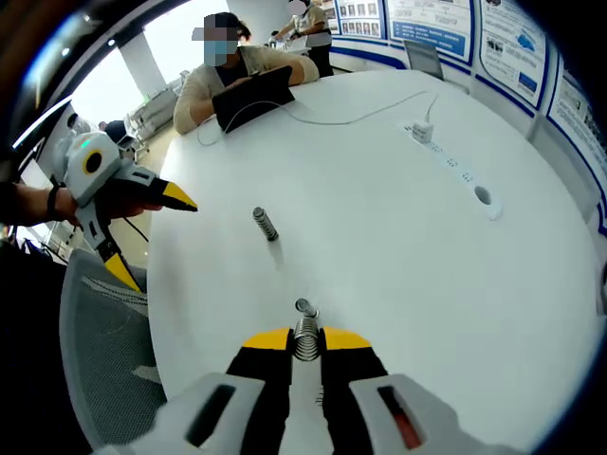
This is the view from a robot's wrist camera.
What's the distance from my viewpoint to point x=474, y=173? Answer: 27cm, roughly.
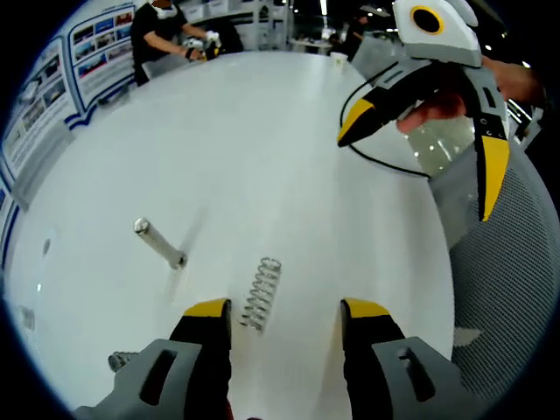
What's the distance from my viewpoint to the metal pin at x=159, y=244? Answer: 10cm, roughly.
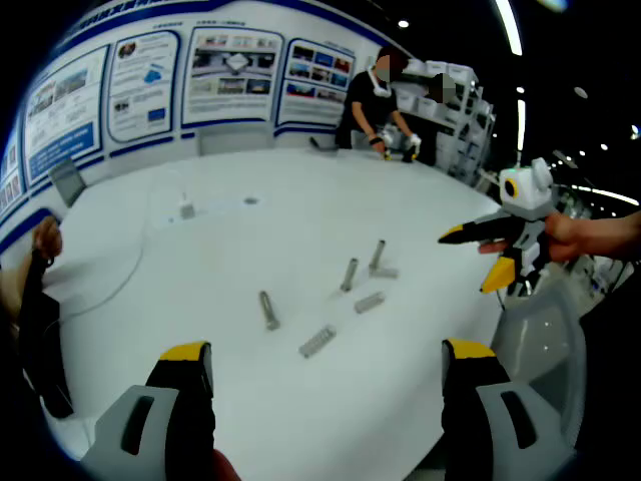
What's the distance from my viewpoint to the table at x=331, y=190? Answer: 65cm, roughly.
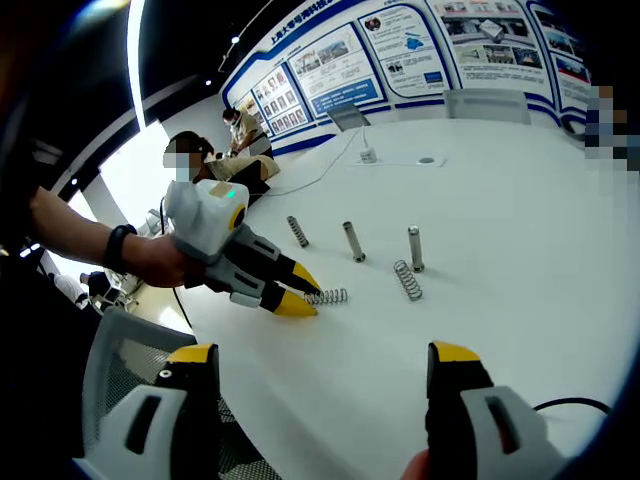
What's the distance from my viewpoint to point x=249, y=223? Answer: 54cm, roughly.
